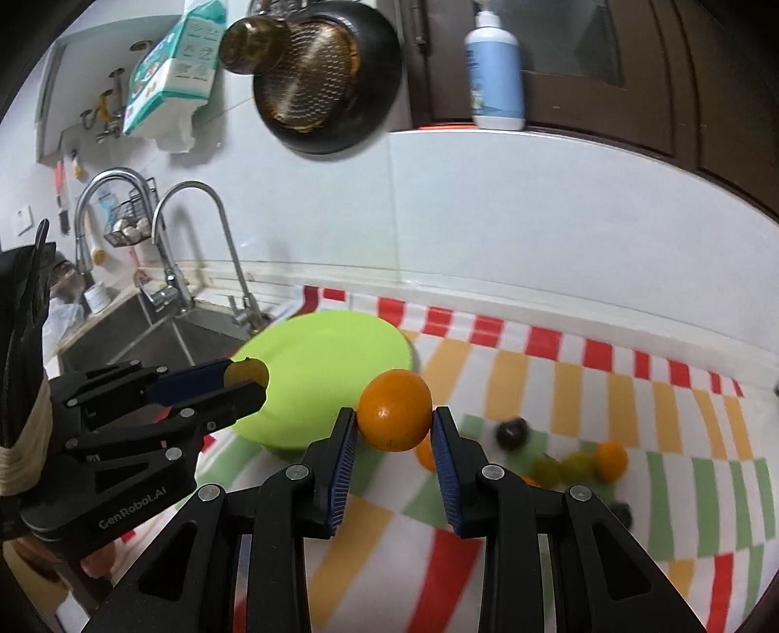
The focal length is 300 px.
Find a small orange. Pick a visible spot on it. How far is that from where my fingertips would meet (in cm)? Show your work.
Where the fingertips would meet: pixel (396, 417), depth ≈ 12.9 cm
Small orange: pixel (396, 403), depth ≈ 11.0 cm
Ahead = object depth - fingertip depth = 11.0 - 12.9 = -1.9 cm
Right of the fingertips ≈ 0.0 cm
Down from the fingertips ≈ -1.1 cm
Distance = √(ahead² + right² + down²) = √((-1.9)² + 0.0² + (-1.1)²) = 2.2 cm
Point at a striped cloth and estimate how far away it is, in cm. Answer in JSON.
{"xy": [515, 361], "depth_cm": 32.6}
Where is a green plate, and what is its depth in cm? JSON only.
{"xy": [320, 359], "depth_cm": 34.9}
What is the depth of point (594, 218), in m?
0.26
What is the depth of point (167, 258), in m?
0.49
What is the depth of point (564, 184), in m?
0.25
